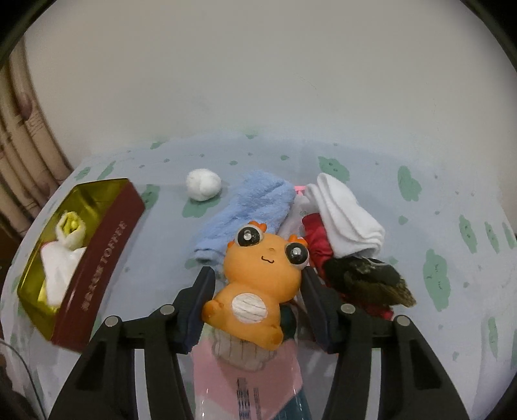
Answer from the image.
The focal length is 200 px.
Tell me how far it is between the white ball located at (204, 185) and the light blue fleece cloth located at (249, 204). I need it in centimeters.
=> ~7.6 centimeters
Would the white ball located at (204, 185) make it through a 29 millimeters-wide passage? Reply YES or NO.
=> NO
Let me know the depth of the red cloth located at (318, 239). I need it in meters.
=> ~0.154 meters
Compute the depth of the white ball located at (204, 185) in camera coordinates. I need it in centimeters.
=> ~22.8 centimeters
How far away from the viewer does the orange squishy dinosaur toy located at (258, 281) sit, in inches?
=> ~3.6 inches
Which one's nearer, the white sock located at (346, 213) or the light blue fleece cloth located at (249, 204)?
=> the white sock
